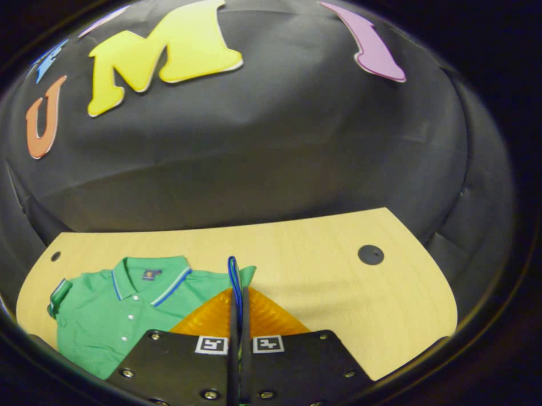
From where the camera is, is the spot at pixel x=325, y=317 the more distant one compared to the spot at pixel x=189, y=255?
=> no
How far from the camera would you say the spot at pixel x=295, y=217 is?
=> 16.6 in
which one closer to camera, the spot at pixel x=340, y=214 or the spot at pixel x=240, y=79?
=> the spot at pixel x=240, y=79
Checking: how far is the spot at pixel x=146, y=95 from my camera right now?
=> 8.9 in
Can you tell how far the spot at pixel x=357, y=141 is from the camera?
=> 12.5 in
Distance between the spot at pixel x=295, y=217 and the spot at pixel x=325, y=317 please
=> 10.4 in
